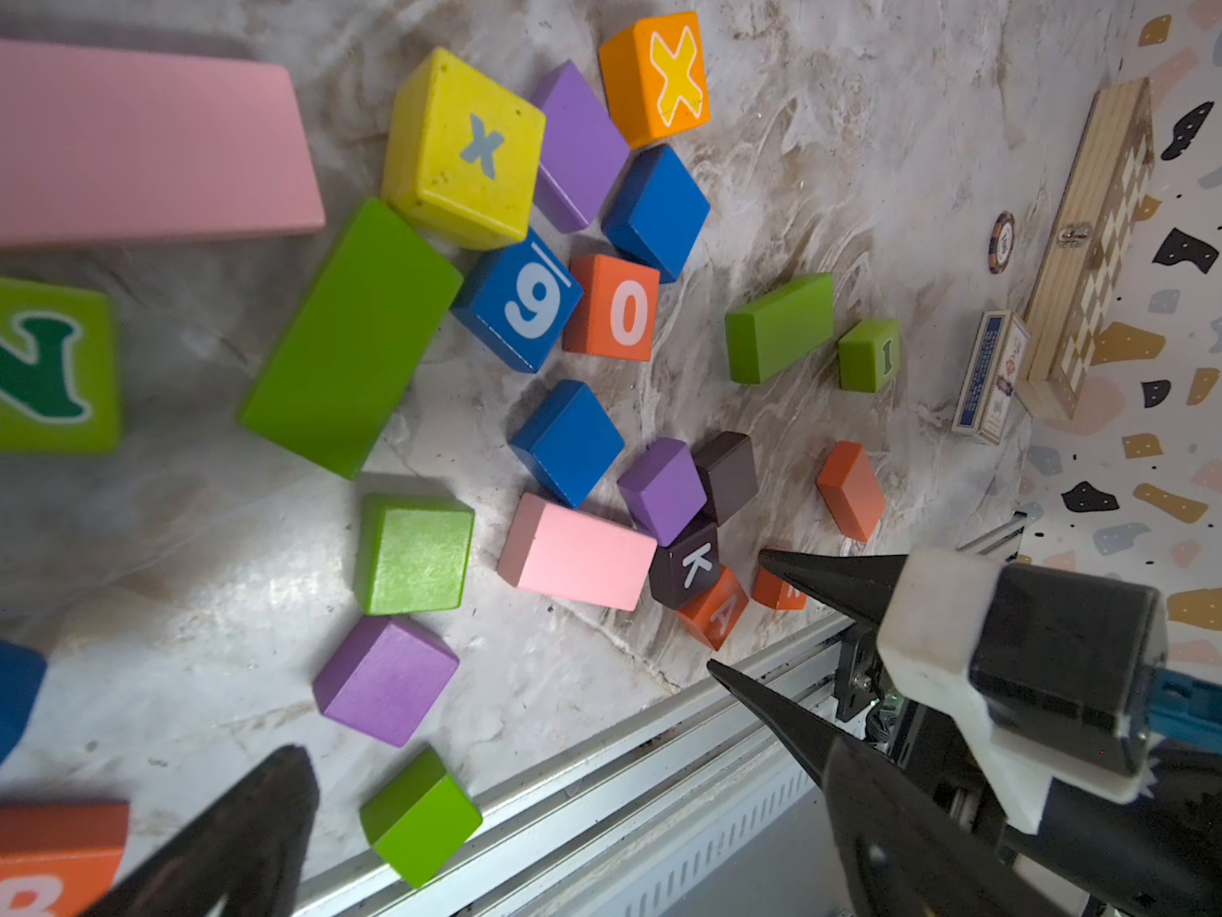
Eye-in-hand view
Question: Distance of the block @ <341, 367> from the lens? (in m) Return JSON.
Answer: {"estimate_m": 0.127}

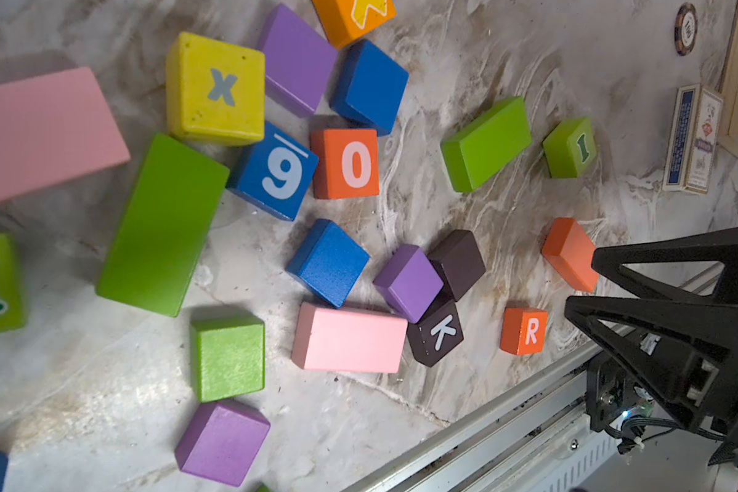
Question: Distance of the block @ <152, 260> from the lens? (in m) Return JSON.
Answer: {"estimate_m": 0.156}

